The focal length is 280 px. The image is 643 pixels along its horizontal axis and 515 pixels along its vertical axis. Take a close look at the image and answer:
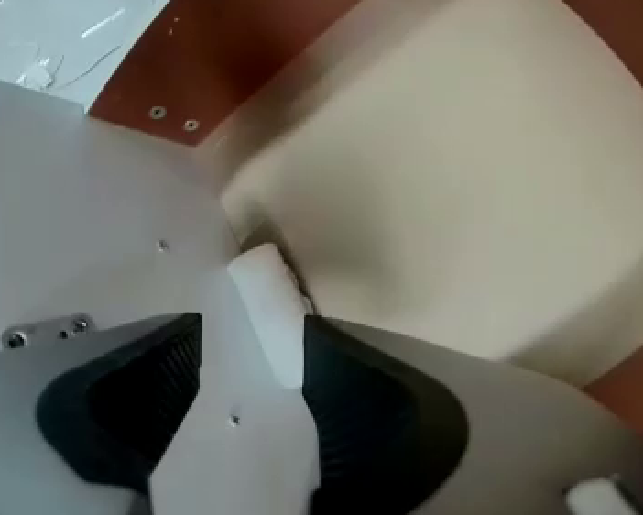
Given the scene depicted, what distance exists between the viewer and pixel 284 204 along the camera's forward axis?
179 mm

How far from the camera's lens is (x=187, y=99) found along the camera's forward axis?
0.140 meters

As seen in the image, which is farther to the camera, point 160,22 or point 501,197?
point 501,197

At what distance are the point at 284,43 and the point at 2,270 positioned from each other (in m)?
0.189

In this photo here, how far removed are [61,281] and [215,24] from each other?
145 millimetres

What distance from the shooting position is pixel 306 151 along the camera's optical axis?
0.170 m

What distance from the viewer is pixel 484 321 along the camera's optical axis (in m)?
0.156

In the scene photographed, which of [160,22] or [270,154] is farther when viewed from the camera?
[270,154]

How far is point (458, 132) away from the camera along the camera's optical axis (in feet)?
0.481

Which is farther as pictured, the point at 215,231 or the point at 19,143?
the point at 215,231

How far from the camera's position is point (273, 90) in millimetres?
167

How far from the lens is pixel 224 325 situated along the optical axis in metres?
0.153

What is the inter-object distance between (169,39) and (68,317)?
14.0cm

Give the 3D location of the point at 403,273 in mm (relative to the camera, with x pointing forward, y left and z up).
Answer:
(166, -47, -10)

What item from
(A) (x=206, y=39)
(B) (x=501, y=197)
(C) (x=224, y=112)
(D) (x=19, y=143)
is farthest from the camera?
(C) (x=224, y=112)

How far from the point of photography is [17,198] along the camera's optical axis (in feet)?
0.236

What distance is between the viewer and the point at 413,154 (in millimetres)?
155

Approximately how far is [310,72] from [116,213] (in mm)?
150

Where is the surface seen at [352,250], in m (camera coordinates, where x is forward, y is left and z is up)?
(0.171, -0.019, 0.004)

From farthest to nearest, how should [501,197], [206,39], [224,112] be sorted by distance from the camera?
[224,112], [501,197], [206,39]

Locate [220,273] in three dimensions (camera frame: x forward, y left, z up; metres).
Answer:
(0.165, 0.061, -0.012)

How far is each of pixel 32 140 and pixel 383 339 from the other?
0.569 feet

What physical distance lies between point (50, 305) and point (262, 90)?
17.9 cm
